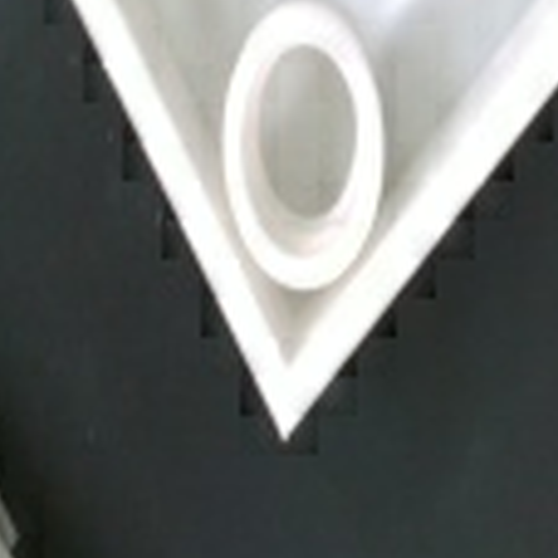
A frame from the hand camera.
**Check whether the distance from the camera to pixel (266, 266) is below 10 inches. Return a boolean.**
true

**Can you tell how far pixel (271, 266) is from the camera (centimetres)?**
about 18.0 centimetres

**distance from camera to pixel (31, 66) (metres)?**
about 0.196 metres

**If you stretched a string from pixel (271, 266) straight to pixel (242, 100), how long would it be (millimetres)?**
about 22 millimetres

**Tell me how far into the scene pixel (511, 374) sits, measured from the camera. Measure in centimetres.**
about 19.6 centimetres

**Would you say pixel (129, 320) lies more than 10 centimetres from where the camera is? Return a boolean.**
true

